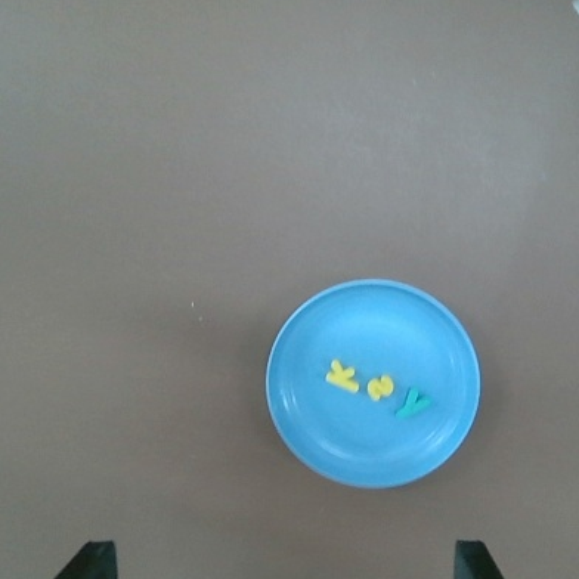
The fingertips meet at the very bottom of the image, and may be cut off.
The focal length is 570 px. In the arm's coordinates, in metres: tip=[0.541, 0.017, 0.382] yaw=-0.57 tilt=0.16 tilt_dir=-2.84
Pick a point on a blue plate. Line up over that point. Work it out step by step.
Blue plate: at (375, 420)
Where the gripper would land: (354, 318)
Offset right in the image ≈ 0.021 m
Offset up in the image ≈ -0.099 m
Image right, in the arm's axes = (cos(yaw), sin(yaw)) = (cos(-0.57), sin(-0.57)) = (0.842, -0.540)
Image up, in the arm's axes = (-sin(yaw), cos(yaw)) = (0.540, 0.842)
Move = offset right × image right + offset up × image up = 0.021 × (0.842, -0.540) + (-0.099) × (0.540, 0.842) = (-0.036, -0.095) m
New position = tip + move = (0.541, 0.017) + (-0.036, -0.095) = (0.505, -0.078) m
Distance to move = √((-0.036)² + (-0.095)²) = 0.102 m
Lined up before moving (within 0.02 m)? 0.102 ≥ 0.02, so no
